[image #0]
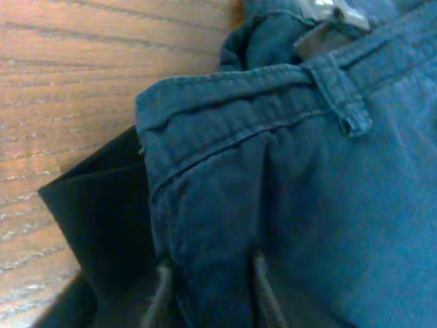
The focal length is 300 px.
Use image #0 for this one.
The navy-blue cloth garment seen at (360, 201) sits 11.7 centimetres from the camera.
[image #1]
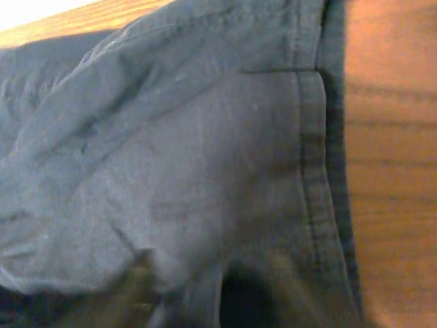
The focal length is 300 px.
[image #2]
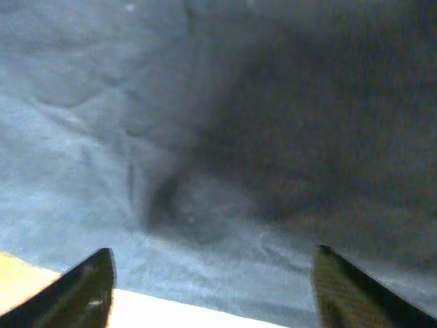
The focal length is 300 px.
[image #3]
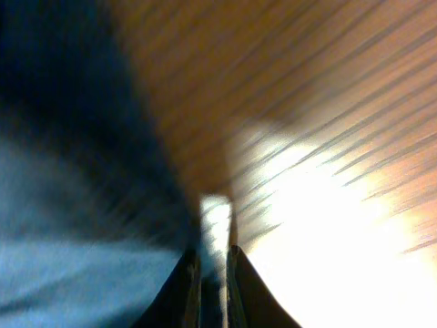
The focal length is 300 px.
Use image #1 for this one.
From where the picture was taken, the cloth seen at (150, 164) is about 17.7 centimetres away.
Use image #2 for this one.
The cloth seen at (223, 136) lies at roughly 13.0 centimetres from the camera.
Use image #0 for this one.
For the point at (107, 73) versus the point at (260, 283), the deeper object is the point at (107, 73).
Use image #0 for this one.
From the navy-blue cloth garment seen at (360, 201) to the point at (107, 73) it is 11.7 centimetres.
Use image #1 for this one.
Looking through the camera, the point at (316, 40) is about 15.8 centimetres away.
